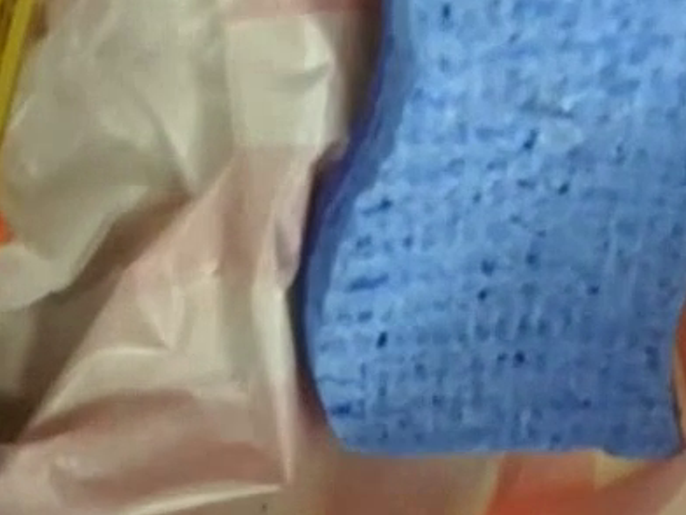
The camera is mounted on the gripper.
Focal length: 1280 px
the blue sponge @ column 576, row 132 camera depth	232 mm
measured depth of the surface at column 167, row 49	236 mm
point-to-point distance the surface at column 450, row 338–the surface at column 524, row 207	28 mm
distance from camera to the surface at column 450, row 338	247 mm
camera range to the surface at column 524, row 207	237 mm
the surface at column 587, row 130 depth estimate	232 mm
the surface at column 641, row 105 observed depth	231 mm
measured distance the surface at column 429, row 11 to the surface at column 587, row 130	34 mm
